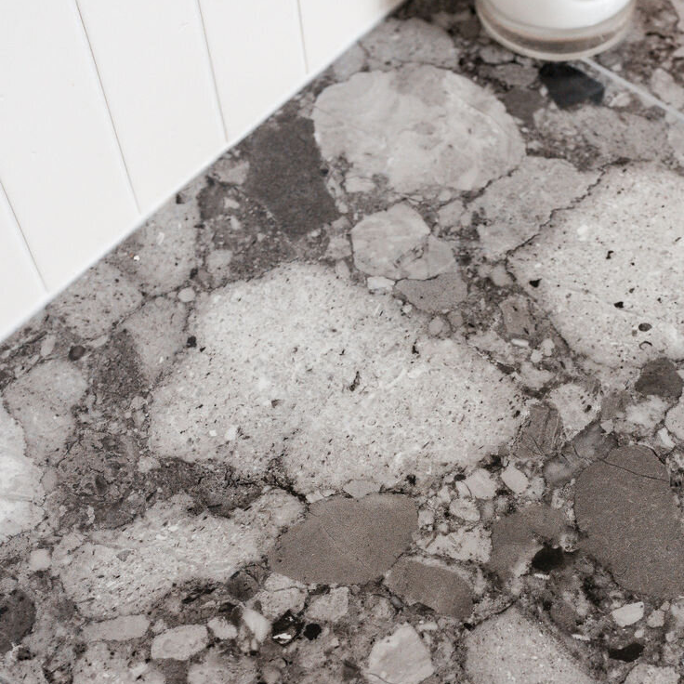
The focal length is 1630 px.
At its longest, the clear glass bottle base at <554, 38> measures roughly 2.4 inches.
The photo places the clear glass bottle base at <554, 38> at a depth of 28.9 inches.
A straight line from the brown stone fragment at <634, 523> to the large white stone chunk at <326, 386> would be 5.3 inches long.
The width across the brown stone fragment at <634, 523> works out to 1.6 inches.
